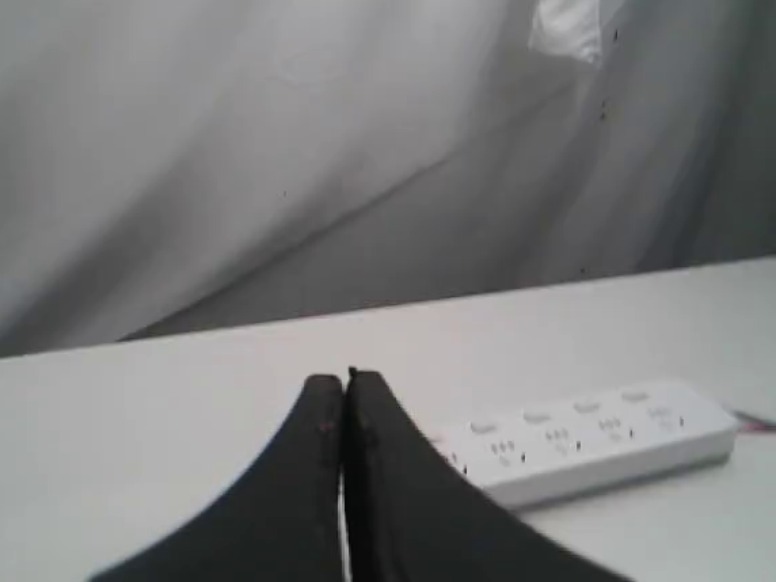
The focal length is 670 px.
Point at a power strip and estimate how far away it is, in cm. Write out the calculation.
Pixel: (585, 444)
Edges: (577, 396), (596, 489)
Apparent size = sqrt((596 - 577)^2 + (489 - 396)^2) = 95 px
Actual size: about 6.8 cm
Distance = focal length * actual size / apparent size = 670 * 6.8 / 95 = 48.0 cm
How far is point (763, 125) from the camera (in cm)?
105.8
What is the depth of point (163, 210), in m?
0.764
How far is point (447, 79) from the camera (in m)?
0.850
